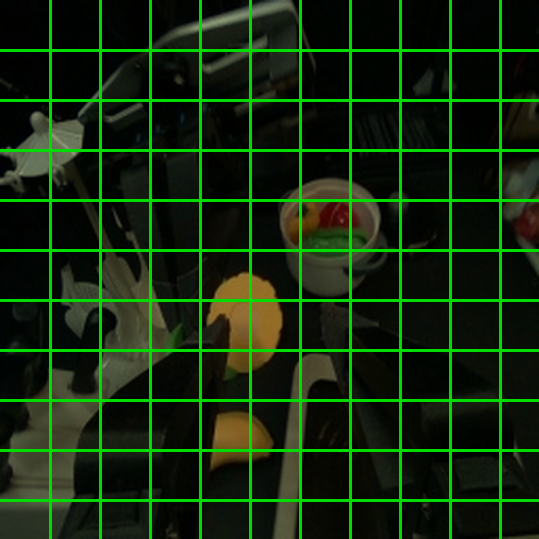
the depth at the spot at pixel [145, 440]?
About 7.0 cm.
